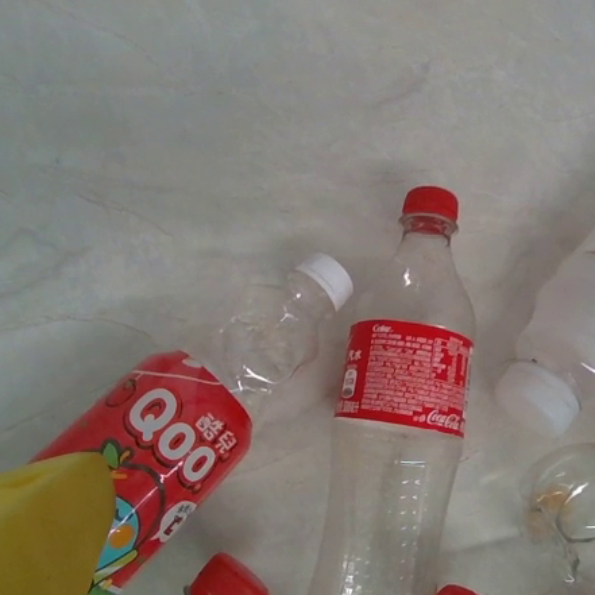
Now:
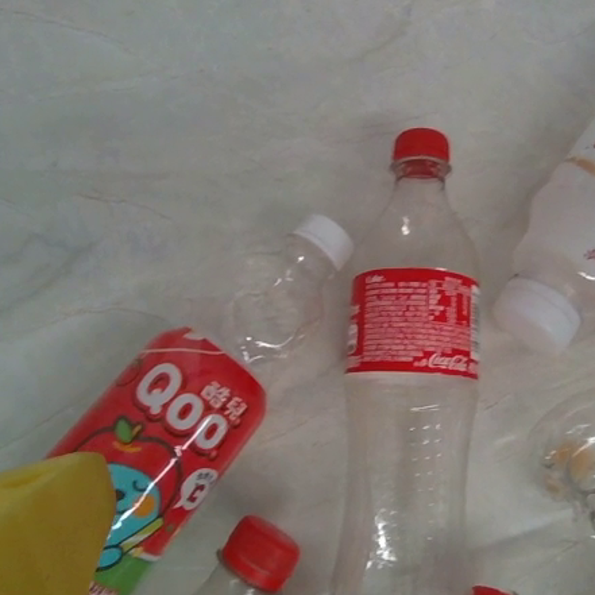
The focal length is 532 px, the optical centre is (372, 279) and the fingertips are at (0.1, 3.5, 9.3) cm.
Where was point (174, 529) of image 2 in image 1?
[143, 561]
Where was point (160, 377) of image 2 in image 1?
[155, 403]
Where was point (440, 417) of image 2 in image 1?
[426, 472]
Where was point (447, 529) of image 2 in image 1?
[417, 585]
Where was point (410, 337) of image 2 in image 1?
[412, 392]
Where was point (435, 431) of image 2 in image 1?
[420, 484]
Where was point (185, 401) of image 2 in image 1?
[178, 430]
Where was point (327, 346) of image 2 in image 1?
[312, 383]
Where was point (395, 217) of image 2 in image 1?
[401, 269]
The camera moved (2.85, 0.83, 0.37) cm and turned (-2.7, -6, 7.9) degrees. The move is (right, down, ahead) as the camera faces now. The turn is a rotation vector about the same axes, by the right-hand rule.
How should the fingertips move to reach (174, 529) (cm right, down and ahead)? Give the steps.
In image 1: (143, 561)
Lens distortion: small
Without the rotation = (143, 561) rotated by (2.7, 6, -7.9) degrees = (247, 544)
Shift in x = 247 - 174 = 73 px
Pixels from centre = 247 - 372 = -125 px
Depth = (focal length × move right - pixels from centre × move ahead) / shift = (532 × 2.85 - (-125) × 0.37) / 73 = (1516.2 - (-46.25)) / 73 = 1562.45 / 73 = 21.4 cm
Right of the camera = (x - centre x) × depth / focal length = (174 - 372) × 21.4 / 532 = -8.0 cm
Down from the camera = (y - centre y) × depth / focal length = (529 - 279) × 21.4 / 532 = 10.1 cm
Offset = (right, down, depth) - fingertips = (-8.0, 10.1, 21.4) - (0.1, 3.5, 9.3) = (-8.1, 6.6, 12.1) cm
Between the fingers? no
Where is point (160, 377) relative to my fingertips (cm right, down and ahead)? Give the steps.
In image 1: (155, 403)
Lens distortion: small
Without the rotation = (155, 403) rotated by (2.7, 6, -7.9) degrees = (236, 397)
Shift in x = 236 - 160 = 76 px
Pixels from centre = 236 - 372 = -136 px
Depth = (focal length × move right - pixels from centre × move ahead) / shift = (532 × 2.85 - (-136) × 0.37) / 76 = (1516.2 - (-50.32)) / 76 = 1566.52 / 76 = 20.6 cm
Right of the camera = (x - centre x) × depth / focal length = (160 - 372) × 20.6 / 532 = -8.2 cm
Down from the camera = (y - centre y) × depth / focal length = (377 - 279) × 20.6 / 532 = 3.8 cm
Offset = (right, down, depth) - fingertips = (-8.2, 3.8, 20.6) - (0.1, 3.5, 9.3) = (-8.3, 0.3, 11.3) cm
Between the fingers? no
